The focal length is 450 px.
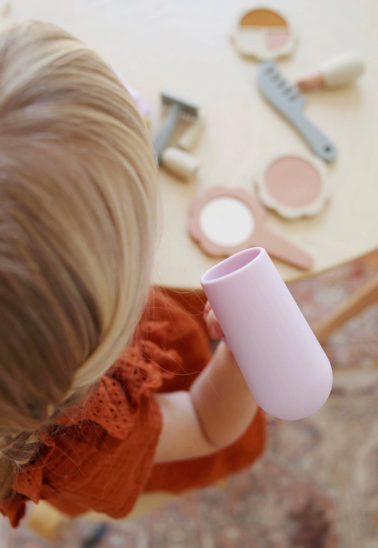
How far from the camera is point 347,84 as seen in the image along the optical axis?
2.11 feet

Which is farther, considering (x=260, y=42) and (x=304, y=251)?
(x=260, y=42)

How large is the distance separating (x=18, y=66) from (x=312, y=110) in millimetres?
443

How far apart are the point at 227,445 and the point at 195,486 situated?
7 cm

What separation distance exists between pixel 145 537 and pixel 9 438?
72 centimetres

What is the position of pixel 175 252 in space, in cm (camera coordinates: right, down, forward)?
(-2, -3, 54)

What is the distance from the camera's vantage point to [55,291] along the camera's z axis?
0.87ft

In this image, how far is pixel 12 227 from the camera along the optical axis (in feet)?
0.83

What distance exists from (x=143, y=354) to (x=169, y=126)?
300 millimetres

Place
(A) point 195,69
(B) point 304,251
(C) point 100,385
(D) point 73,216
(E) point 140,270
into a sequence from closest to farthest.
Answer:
(D) point 73,216 < (E) point 140,270 < (C) point 100,385 < (B) point 304,251 < (A) point 195,69

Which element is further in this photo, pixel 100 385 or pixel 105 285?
pixel 100 385

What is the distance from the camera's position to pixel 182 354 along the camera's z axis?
2.03ft

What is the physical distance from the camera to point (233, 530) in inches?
36.7

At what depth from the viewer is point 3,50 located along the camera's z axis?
0.30 meters

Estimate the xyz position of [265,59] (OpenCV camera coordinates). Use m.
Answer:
(0.11, -0.31, 0.65)

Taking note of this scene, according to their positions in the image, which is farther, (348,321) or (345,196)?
(348,321)

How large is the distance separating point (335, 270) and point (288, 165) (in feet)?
1.98

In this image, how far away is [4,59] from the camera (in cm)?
30

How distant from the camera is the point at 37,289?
0.26m

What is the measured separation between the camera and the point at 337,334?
108cm

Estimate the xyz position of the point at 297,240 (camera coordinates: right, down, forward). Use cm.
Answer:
(13, -4, 55)

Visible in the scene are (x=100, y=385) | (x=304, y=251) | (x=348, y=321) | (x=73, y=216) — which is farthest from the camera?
(x=348, y=321)

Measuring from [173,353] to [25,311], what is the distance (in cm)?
32
